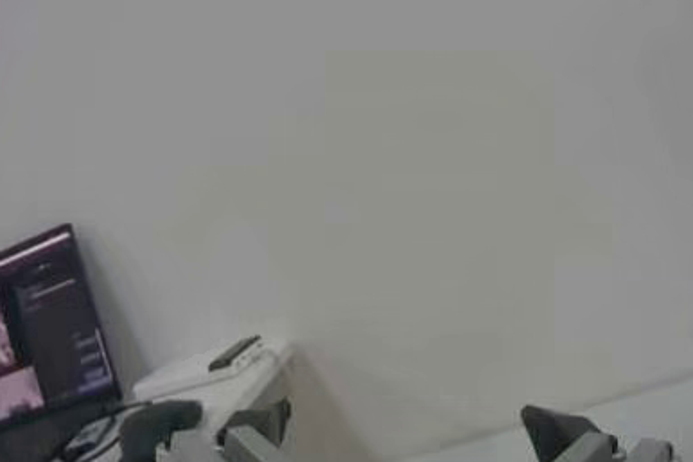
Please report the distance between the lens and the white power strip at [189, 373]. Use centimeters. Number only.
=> 73.2
